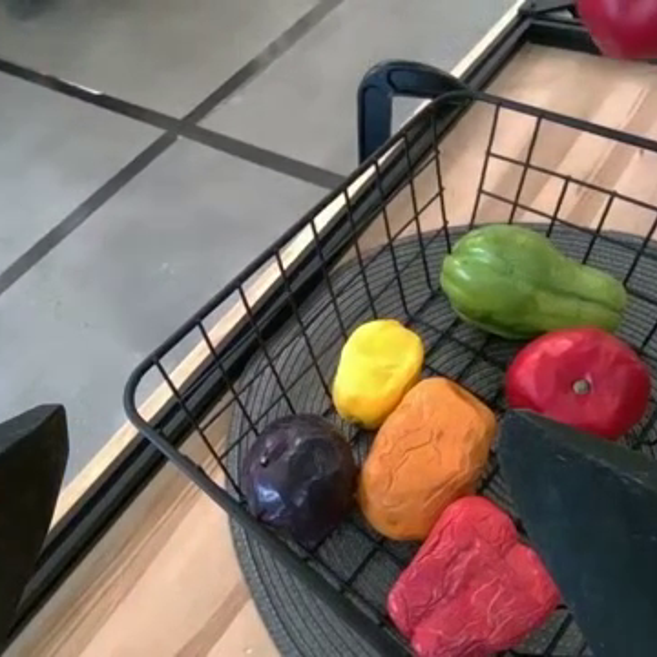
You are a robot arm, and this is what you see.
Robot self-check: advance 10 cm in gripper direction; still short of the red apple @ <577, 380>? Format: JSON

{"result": true}

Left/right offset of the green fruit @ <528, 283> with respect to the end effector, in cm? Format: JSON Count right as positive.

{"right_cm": 15.4}

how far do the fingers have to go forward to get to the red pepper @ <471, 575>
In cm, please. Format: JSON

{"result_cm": 11.1}

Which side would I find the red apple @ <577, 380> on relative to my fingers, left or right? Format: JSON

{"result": "right"}

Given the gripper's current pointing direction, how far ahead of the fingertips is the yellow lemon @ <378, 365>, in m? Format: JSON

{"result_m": 0.219}

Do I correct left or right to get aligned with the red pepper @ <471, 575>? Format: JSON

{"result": "right"}

